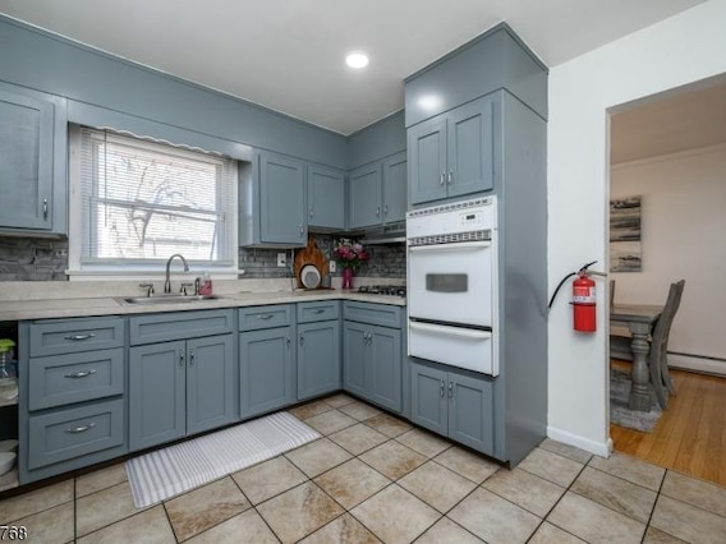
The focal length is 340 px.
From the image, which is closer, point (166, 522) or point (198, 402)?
point (166, 522)

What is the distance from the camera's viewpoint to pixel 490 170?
1997 mm

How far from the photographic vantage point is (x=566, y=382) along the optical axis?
227 cm

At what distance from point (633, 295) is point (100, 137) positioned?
18.8 ft

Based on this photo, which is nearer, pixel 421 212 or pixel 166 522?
pixel 166 522

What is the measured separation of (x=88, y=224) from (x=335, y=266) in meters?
2.17

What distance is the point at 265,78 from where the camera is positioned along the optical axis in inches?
99.9

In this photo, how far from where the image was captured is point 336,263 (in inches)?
151

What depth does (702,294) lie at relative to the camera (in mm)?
3814

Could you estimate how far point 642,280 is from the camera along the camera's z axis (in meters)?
4.20

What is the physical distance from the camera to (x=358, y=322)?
2915 millimetres

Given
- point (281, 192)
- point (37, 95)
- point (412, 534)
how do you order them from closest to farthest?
1. point (412, 534)
2. point (37, 95)
3. point (281, 192)

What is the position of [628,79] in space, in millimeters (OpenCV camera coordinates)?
(1589, -1153, 2021)

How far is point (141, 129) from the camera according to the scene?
2369mm

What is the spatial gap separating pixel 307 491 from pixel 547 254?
2.10 m

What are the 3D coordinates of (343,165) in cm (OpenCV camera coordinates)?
(-21, -112, 356)

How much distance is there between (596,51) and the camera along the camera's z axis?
213 centimetres

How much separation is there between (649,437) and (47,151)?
14.0ft

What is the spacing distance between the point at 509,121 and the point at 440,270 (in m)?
0.97

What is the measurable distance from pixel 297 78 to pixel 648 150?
13.1 ft

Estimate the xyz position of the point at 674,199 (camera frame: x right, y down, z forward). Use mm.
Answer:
(3676, -854, 3978)

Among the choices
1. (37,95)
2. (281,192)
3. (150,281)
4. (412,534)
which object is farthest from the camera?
(281,192)

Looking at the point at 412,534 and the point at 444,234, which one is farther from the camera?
the point at 444,234
